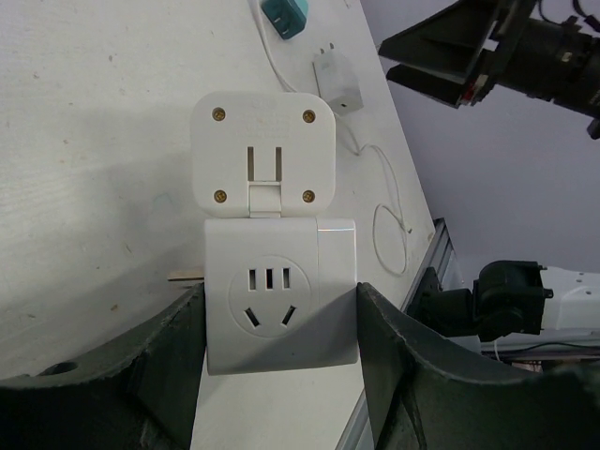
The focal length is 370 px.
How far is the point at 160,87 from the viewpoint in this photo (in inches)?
8.73

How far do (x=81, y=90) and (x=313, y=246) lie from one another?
143 millimetres

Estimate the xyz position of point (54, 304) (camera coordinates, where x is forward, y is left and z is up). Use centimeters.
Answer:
(14.9, 10.4, -3.2)

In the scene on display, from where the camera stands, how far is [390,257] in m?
0.480

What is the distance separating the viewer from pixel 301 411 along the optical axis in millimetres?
263

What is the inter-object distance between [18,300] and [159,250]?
0.067 m

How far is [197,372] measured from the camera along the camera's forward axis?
11.7cm

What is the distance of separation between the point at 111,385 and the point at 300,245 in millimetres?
81

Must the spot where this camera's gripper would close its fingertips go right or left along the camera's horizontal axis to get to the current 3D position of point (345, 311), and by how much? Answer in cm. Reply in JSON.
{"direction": "right", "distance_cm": 2.3}

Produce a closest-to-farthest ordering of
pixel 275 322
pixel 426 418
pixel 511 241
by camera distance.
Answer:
pixel 426 418 < pixel 275 322 < pixel 511 241

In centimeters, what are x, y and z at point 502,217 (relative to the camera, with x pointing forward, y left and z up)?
(70.7, -38.4, 2.1)

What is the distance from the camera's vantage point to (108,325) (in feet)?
0.542

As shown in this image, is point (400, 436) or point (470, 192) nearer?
point (400, 436)

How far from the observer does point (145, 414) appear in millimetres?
79

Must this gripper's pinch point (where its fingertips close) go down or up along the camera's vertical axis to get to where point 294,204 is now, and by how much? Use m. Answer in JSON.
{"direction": "up", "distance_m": 0.033}

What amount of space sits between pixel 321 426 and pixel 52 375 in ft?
0.829

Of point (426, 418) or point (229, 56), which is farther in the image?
point (229, 56)

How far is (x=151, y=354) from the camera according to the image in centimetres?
8.2

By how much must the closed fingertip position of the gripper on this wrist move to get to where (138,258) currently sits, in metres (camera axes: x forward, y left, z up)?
(0.037, 0.077, 0.009)

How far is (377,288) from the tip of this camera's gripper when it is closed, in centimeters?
29.4

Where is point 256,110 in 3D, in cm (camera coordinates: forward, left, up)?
(13.3, 1.8, 4.3)

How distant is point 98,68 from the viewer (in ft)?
0.623

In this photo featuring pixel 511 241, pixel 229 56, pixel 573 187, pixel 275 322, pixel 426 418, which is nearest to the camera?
pixel 426 418

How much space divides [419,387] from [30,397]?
60mm

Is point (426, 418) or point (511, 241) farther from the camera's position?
point (511, 241)

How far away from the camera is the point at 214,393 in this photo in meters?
0.205

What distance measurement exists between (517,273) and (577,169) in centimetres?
32.5
